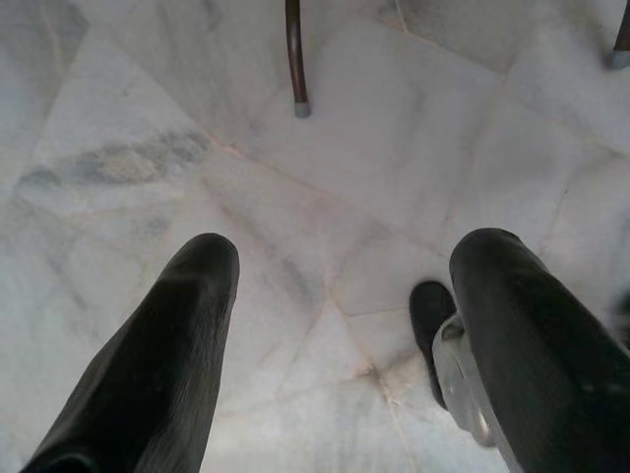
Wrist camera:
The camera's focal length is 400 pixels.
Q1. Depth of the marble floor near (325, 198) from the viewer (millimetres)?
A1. 637mm

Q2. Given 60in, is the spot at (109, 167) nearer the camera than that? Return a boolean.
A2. true

